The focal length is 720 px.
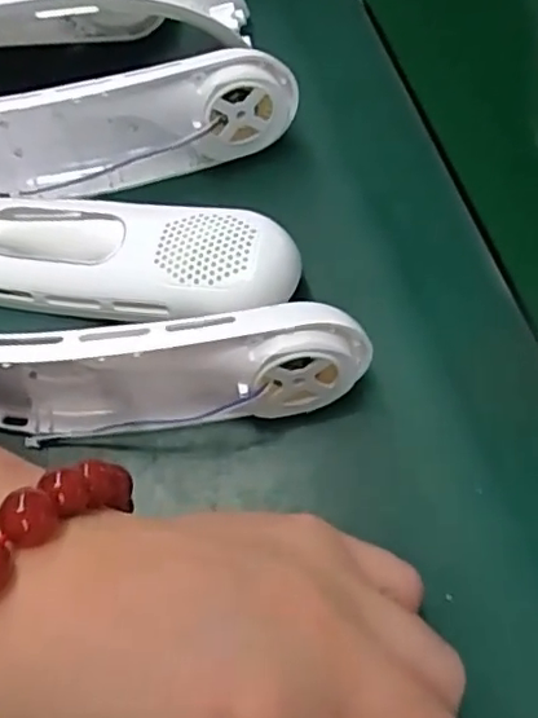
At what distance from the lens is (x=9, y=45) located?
1.142 ft

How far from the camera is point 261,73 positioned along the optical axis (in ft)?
0.993

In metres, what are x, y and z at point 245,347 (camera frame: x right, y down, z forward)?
(-0.008, -0.004, 0.248)

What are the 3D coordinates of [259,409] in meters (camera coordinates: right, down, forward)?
(-0.003, 0.018, 0.273)

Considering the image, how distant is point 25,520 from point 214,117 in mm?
190

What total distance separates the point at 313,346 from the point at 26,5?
0.638ft

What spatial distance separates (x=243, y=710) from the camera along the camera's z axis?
0.152 metres

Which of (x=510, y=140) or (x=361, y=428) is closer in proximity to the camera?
(x=361, y=428)

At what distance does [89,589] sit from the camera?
178 mm

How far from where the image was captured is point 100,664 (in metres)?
0.164

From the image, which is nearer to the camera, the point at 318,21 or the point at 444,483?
the point at 444,483

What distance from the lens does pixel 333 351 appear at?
24.9cm

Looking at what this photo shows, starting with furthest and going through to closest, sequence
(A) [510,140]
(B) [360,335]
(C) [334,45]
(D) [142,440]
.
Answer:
(A) [510,140] → (C) [334,45] → (D) [142,440] → (B) [360,335]

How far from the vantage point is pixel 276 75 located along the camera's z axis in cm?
30.7

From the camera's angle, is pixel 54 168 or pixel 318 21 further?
pixel 318 21

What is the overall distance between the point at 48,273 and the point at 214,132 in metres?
0.092

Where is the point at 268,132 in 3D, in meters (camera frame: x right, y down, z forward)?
(0.000, -0.104, 0.326)

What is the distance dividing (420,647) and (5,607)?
102mm

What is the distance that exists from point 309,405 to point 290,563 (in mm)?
94

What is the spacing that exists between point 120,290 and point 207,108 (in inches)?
3.44

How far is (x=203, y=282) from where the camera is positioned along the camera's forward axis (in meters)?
0.281

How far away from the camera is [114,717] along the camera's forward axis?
0.156 m

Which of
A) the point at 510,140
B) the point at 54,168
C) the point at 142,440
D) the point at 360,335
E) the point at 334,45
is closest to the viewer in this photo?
the point at 360,335
